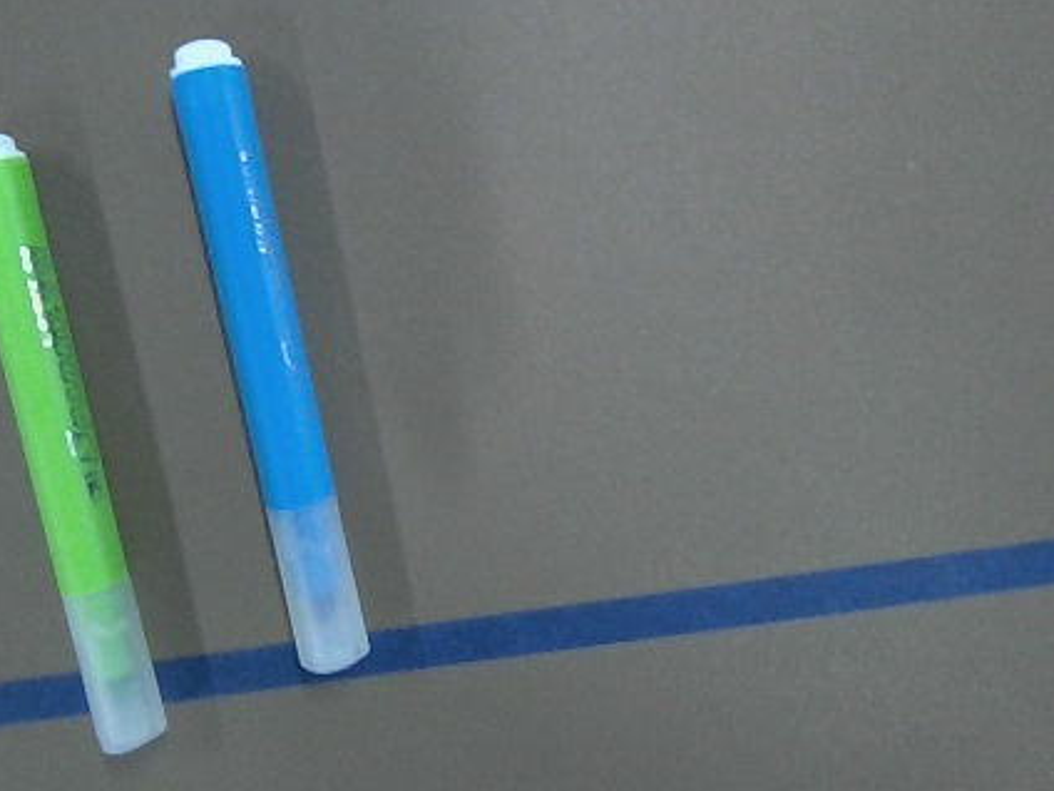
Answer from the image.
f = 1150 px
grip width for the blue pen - 0.6 in
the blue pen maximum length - 5.4 in
